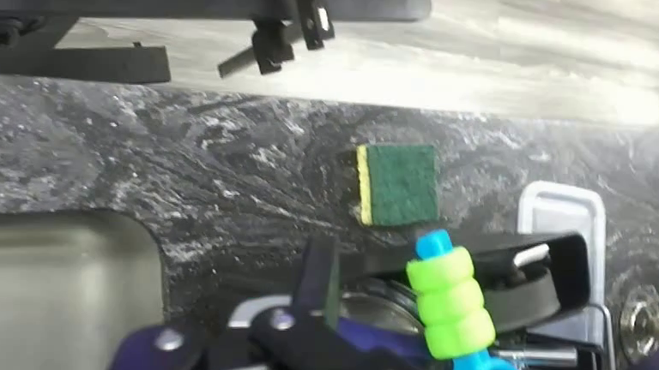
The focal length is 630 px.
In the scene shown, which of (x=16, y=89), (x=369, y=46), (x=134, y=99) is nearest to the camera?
(x=16, y=89)

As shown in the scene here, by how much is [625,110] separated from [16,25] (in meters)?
2.46

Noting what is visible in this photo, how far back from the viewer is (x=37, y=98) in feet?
1.40

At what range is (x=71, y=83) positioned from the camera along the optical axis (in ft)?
1.44

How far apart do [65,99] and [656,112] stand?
2742mm

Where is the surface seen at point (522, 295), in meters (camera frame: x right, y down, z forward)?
(0.112, 0.064, 0.354)

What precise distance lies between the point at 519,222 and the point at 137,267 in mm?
390

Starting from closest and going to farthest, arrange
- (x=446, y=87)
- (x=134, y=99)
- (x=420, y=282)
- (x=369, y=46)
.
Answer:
(x=420, y=282), (x=134, y=99), (x=369, y=46), (x=446, y=87)

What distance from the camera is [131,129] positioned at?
0.46 meters

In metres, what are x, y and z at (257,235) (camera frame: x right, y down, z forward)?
(-0.056, 0.040, 0.510)

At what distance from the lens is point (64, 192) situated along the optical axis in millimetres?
433

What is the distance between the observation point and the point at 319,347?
107 mm

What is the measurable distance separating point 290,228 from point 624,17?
2.48 meters

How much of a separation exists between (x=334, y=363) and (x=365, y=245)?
1.534 ft

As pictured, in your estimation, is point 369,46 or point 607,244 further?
point 369,46

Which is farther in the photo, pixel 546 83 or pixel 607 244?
pixel 546 83

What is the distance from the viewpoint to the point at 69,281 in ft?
1.82

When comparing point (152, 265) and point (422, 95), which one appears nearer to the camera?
point (152, 265)

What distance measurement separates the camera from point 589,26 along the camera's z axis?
2.38 meters

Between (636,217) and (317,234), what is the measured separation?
0.50m

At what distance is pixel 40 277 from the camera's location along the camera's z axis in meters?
0.54

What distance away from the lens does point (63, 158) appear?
43.3 centimetres

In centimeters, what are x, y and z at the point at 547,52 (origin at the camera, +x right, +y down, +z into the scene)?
(79.6, -48.5, 222.7)
